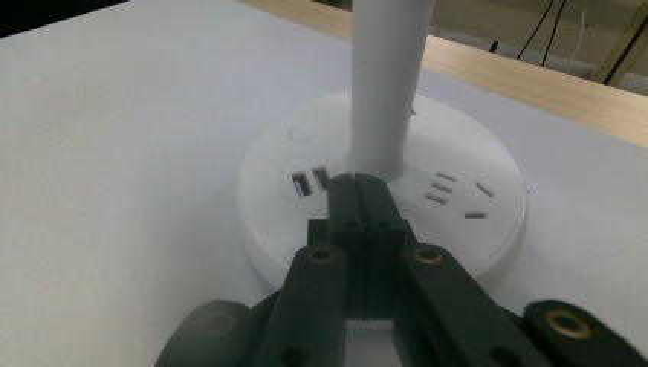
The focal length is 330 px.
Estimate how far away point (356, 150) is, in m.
0.12
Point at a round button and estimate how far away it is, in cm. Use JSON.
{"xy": [300, 135], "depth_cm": 15.0}
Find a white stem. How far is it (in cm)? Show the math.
Position in the image: (387, 84)
Edge pixels: (352, 86), (415, 89)
Apparent span = sqrt((415 - 352)^2 + (89 - 86)^2) = 63 px
Real span: about 2.0 cm
Distance from the camera = focal length * real span / apparent span = 330 * 2.0 / 63 = 10.5 cm
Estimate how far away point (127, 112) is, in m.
0.22
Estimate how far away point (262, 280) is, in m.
0.14
